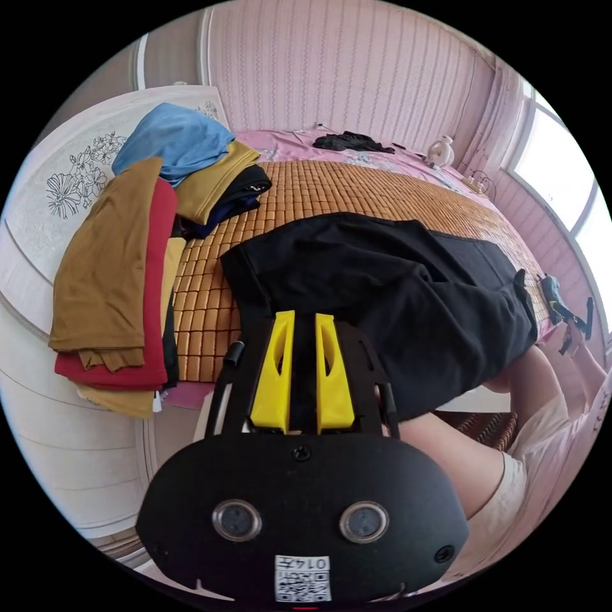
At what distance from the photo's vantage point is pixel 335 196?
0.62m

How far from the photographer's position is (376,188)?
701 mm

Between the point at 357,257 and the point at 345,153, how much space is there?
116.5 centimetres

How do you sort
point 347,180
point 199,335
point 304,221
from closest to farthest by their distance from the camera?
point 199,335
point 304,221
point 347,180

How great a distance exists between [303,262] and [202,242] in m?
0.34

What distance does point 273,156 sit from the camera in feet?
2.87

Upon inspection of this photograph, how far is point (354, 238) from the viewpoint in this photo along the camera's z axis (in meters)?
0.47

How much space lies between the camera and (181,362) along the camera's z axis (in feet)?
1.03

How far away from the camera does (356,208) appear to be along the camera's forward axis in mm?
584

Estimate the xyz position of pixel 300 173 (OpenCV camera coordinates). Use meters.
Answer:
(-0.034, -0.679, 0.727)

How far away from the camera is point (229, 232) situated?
49.4cm

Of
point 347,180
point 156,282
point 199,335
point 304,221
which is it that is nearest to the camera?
point 156,282

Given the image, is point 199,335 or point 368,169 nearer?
point 199,335

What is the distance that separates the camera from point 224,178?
37.5cm

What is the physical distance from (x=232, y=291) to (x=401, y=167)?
4.791 ft

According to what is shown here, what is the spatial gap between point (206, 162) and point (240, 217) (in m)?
0.22

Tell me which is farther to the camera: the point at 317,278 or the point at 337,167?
the point at 337,167

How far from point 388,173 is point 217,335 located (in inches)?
49.49

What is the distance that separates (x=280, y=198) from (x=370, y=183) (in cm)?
48.5

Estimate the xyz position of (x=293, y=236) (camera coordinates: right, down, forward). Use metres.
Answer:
(-0.037, -0.197, 0.444)

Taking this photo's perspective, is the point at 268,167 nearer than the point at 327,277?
No

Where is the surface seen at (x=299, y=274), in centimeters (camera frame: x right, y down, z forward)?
(-1.7, -7.8, 36.9)

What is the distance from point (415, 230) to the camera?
1.659 feet
